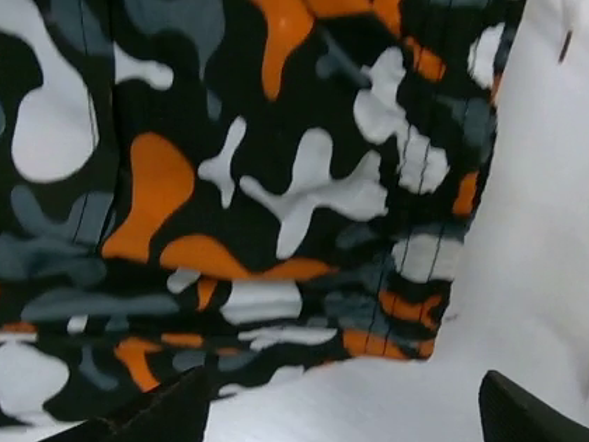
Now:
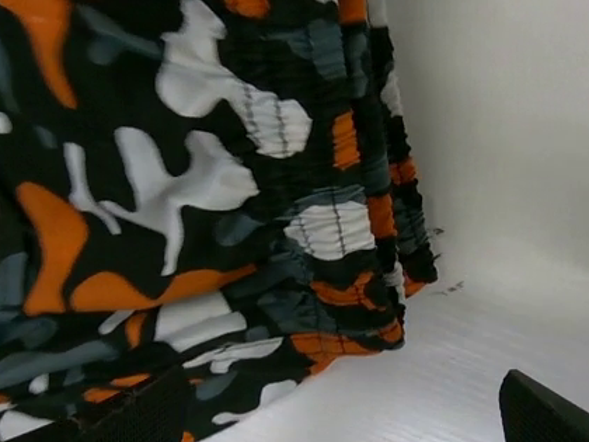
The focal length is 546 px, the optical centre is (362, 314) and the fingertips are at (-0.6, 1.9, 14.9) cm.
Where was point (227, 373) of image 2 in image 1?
[260, 352]
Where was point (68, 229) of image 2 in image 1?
[171, 187]
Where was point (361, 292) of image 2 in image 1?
[424, 311]
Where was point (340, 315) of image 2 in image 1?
[395, 324]
